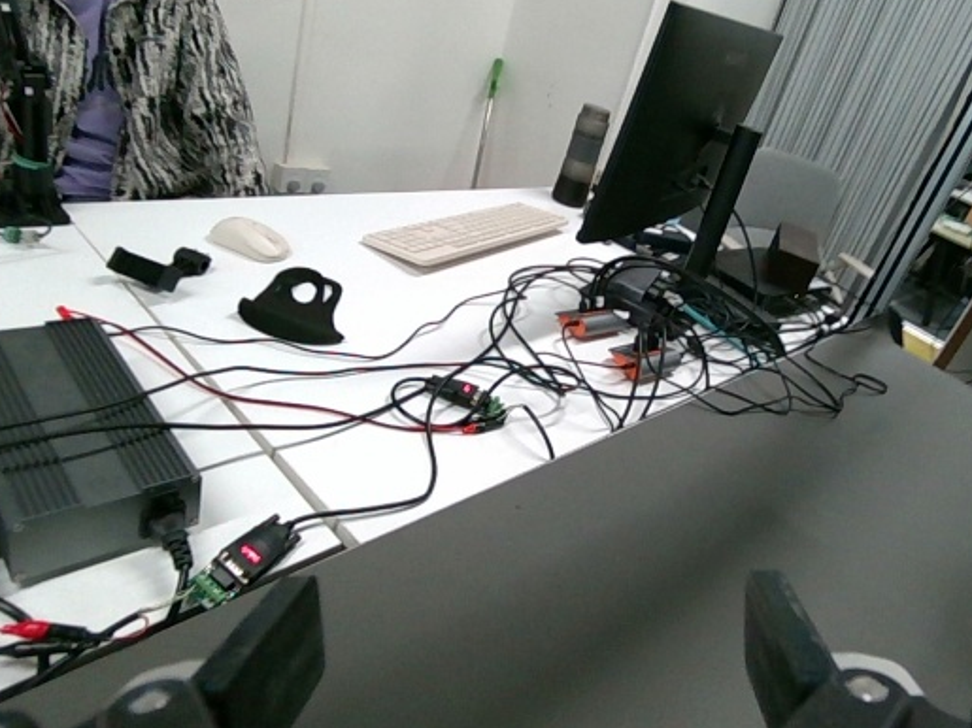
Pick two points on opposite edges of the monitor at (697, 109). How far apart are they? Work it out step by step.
Physical span ≈ 30.0 cm
Opposite edges: (654, 222), (732, 20)
Span in the image = √((732 − 654)² + (222 − 20)²) = 217 px
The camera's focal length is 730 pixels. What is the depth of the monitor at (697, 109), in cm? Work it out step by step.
Depth = focal length × physical span ÷ span in the image = 730 × 30.0 ÷ 217 = 100.9 cm
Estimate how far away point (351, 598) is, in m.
0.560
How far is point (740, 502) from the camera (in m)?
0.820
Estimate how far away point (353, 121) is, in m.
2.383
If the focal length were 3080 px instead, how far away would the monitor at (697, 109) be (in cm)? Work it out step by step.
Depth = focal length × physical span ÷ span in the image = 3080 × 30.0 ÷ 217 = 425.8 cm
